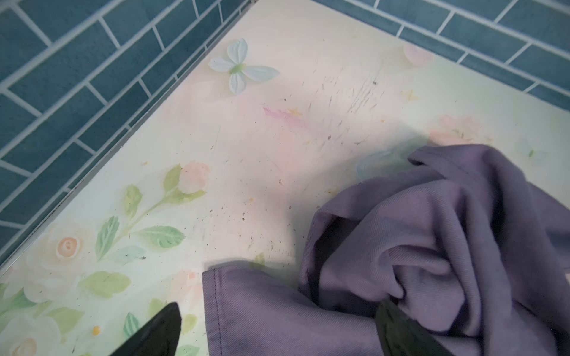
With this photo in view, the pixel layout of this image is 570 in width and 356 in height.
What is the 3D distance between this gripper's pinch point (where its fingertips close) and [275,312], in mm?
116

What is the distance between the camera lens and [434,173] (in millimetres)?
198

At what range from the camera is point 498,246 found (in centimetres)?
18.5

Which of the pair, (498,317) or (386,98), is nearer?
(498,317)

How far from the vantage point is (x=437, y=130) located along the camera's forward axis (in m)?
0.315

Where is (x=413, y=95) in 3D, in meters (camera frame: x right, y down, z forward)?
(0.228, -0.153, 0.334)

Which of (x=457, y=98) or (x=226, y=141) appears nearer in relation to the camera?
(x=226, y=141)

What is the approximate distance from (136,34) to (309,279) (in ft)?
1.275

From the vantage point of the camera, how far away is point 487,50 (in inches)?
13.64

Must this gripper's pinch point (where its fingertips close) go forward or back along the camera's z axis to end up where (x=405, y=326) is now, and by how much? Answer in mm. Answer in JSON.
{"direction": "back", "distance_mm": 20}

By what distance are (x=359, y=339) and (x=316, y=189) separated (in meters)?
0.158

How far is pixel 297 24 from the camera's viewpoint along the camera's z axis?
1.236 feet

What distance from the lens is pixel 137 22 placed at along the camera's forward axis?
280 mm

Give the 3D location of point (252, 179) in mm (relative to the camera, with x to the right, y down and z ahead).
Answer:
(-34, -17, 271)

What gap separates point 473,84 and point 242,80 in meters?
0.402

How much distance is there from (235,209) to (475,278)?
236mm

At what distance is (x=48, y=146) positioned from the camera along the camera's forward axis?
256 mm

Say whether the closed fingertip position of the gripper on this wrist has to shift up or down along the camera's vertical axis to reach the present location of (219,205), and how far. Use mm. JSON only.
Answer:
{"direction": "up", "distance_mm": 37}

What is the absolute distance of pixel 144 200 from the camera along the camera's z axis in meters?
0.256

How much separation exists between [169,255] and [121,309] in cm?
6.8

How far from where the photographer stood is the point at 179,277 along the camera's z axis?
0.230 m

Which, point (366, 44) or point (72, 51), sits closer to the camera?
point (72, 51)

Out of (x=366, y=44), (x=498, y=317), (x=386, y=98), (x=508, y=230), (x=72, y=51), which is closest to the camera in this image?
(x=498, y=317)

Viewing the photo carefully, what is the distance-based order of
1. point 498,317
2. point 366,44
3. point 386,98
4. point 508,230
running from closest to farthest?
point 498,317 → point 508,230 → point 386,98 → point 366,44

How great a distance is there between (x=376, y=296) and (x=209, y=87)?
344 mm

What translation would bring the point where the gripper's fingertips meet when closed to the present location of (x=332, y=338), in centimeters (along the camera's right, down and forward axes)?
(5.0, 7.0, 8.4)

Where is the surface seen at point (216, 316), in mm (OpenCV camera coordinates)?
(-66, 124, 215)
